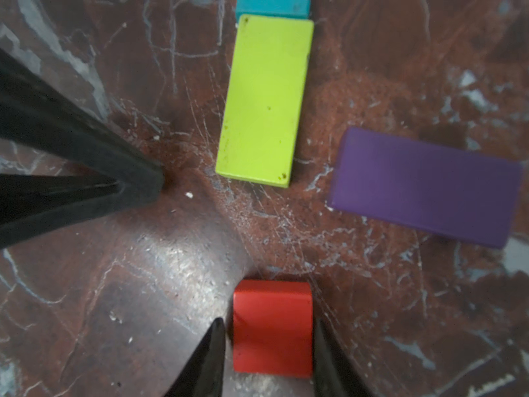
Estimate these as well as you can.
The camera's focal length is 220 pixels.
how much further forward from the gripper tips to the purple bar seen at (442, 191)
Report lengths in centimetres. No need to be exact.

Something like 1cm.

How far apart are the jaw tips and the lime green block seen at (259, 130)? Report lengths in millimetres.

About 76mm.

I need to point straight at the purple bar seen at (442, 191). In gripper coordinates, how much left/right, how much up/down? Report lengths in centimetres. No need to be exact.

It's 6cm to the right and 5cm up in the gripper's frame.

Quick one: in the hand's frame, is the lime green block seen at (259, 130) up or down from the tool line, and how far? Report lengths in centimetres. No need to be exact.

You'd move 7cm up.

